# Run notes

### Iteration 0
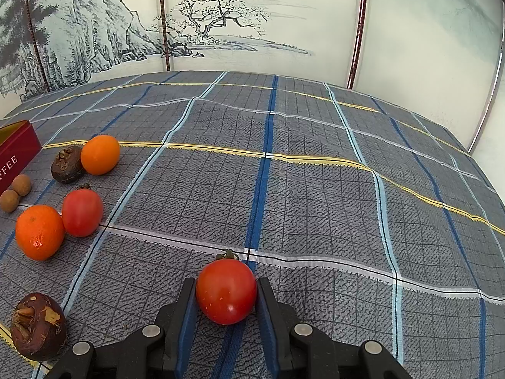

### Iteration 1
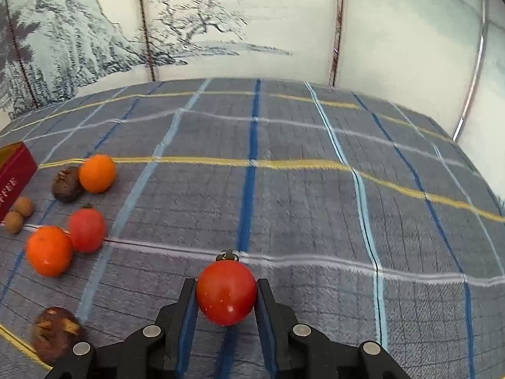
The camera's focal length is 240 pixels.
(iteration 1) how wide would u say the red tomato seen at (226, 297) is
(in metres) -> Probably around 0.030 m.
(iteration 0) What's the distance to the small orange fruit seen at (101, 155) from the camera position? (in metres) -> 0.180 m from the camera.
